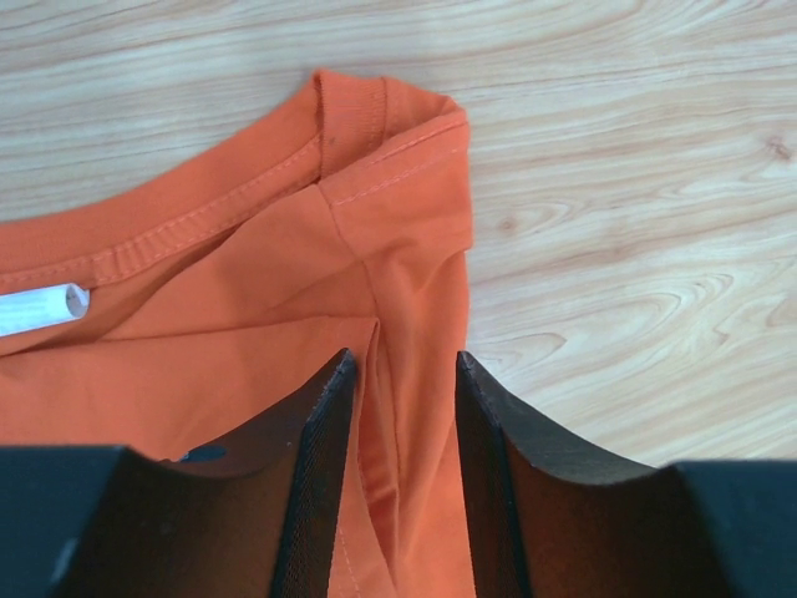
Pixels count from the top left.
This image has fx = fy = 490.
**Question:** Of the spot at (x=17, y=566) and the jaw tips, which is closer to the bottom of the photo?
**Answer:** The spot at (x=17, y=566)

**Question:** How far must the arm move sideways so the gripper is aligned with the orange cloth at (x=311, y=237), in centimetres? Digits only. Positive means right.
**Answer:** -2.9

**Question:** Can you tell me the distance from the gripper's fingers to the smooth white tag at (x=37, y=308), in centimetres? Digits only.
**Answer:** 10.6

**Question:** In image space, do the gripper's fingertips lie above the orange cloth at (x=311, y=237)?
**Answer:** Nope

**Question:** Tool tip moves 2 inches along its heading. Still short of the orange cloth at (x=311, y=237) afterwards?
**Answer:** Nope

